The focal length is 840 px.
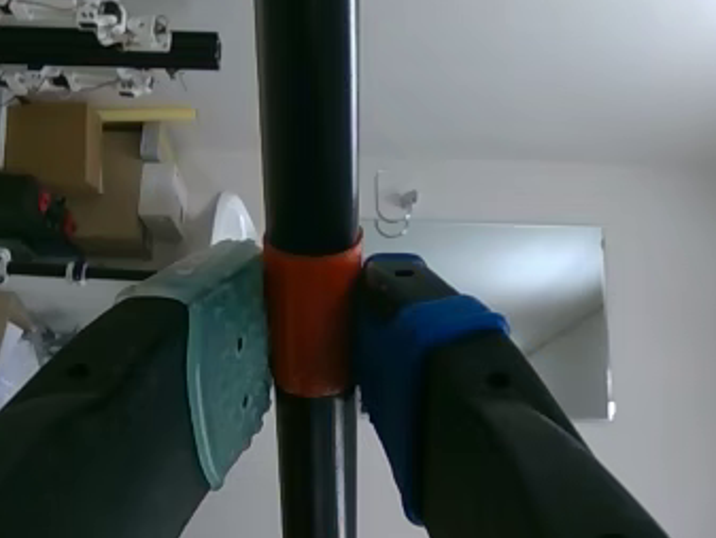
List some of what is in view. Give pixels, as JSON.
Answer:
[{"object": "long black rod", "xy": [304, 7]}]

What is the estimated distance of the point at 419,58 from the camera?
214.1 cm

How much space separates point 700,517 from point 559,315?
0.728 m

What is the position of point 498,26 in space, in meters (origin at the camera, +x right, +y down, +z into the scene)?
(0.339, -0.584, 1.981)

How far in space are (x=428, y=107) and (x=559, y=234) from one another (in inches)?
25.40

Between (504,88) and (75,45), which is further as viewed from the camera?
(504,88)

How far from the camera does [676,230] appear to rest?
264.9 centimetres

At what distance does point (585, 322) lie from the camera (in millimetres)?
2630

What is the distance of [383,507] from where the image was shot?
2.430 meters

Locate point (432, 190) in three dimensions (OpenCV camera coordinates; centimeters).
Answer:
(24.5, -25.8, 272.1)

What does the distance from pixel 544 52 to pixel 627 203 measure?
0.805 meters

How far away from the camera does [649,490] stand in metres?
2.456

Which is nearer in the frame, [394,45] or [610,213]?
[394,45]

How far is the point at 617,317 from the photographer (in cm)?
259.0

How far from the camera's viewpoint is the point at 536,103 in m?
2.325

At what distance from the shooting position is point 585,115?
2375 mm

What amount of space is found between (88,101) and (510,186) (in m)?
1.321
